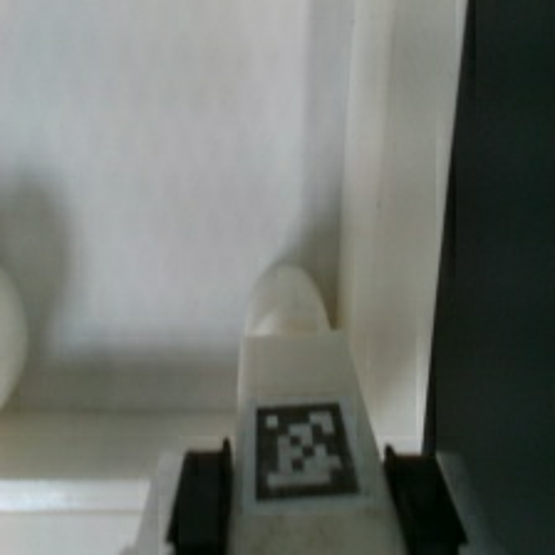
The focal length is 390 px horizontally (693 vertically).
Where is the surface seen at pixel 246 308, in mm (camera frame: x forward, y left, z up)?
(151, 14, -8)

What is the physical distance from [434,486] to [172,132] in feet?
0.35

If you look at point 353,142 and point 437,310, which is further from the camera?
point 437,310

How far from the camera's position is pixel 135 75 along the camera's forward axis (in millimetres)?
136

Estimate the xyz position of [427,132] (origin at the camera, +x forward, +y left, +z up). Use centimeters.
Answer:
(11.6, -4.3, 2.3)

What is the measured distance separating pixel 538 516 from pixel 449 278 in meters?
0.08

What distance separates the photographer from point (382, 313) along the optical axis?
12.6cm

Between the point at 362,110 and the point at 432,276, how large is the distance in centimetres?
3.7

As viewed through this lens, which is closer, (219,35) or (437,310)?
(219,35)

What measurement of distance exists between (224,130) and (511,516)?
0.16 metres

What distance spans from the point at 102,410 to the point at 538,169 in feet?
0.58

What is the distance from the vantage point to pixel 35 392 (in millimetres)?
153

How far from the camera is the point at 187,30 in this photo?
134 mm

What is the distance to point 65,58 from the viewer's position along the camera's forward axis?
13.4cm

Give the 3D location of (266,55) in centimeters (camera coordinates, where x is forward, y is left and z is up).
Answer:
(13.6, 0.5, 4.3)

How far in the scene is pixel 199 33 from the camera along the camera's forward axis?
0.440 ft

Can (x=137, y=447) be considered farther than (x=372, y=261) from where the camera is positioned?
Yes

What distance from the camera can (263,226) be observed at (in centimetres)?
14.6

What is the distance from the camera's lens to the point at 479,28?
0.14 metres

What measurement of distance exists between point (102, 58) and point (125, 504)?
0.283 ft

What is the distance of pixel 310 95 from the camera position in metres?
0.14
